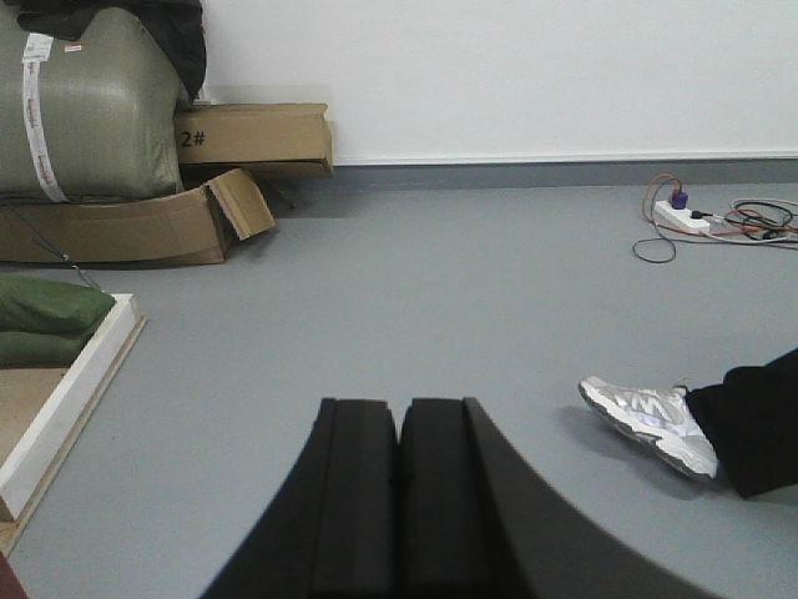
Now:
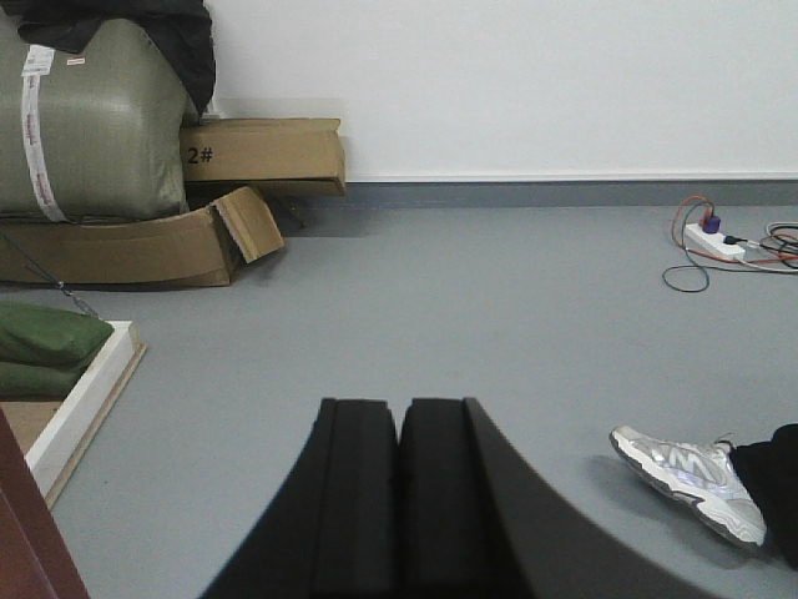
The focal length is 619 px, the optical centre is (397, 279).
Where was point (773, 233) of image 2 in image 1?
[737, 209]
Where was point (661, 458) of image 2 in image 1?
[624, 403]
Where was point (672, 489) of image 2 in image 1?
[634, 430]
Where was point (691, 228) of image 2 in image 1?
[660, 205]
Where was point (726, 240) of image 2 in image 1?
[692, 215]
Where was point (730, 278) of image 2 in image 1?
[695, 250]
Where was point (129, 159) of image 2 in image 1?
[126, 141]
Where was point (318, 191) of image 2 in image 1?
[307, 173]
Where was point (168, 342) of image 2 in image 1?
[167, 314]
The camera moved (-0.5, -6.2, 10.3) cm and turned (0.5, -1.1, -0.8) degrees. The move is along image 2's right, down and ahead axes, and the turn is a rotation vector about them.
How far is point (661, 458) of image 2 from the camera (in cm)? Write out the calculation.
Same point in image 1: (624, 403)
Lens distortion: small
Without the rotation = (624, 403) rotated by (-0.5, 1.1, 0.8) degrees = (636, 413)
Shift in y = 413 - 458 = -45 px
Pixels from centre = 413 - 279 = 134 px
Depth = (focal length * move down - pixels from centre * move ahead) / shift = (619 * (-6.2) - 134 * 10.3) / (-45) = (-3837.8 - 1380.2) / (-45) = -5218 / (-45) = 116.0 cm
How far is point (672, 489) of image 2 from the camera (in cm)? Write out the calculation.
Same point in image 1: (634, 430)
Lens distortion: small
Without the rotation = (634, 430) rotated by (-0.5, 1.1, 0.8) degrees = (646, 440)
Shift in y = 440 - 489 = -49 px
Pixels from centre = 440 - 279 = 161 px
Depth = (focal length * move down - pixels from centre * move ahead) / shift = (619 * (-6.2) - 161 * 10.3) / (-49) = (-3837.8 - 1658.3) / (-49) = -5496.1 / (-49) = 112.2 cm
